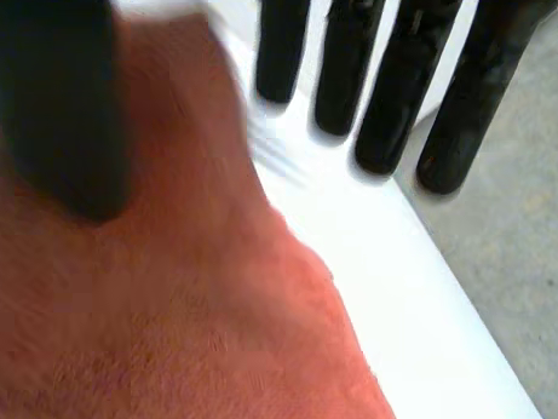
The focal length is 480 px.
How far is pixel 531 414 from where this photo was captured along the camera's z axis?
1.761ft

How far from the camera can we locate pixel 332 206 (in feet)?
1.60

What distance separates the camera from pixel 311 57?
0.70 meters

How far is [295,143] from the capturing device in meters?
0.54

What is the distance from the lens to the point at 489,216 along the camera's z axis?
2.310 ft

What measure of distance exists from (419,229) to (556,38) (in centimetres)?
37.6

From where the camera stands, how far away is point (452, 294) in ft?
2.03

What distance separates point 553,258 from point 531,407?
0.19 m

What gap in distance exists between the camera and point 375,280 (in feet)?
1.46

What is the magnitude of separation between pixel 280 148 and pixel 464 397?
289 mm

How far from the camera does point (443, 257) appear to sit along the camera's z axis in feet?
2.39

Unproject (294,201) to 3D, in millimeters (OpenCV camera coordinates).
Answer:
(14, -7, 425)

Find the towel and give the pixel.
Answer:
(139, 384)

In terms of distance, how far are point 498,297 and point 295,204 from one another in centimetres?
38.5

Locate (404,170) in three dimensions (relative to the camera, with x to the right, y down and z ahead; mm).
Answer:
(222, -69, 841)
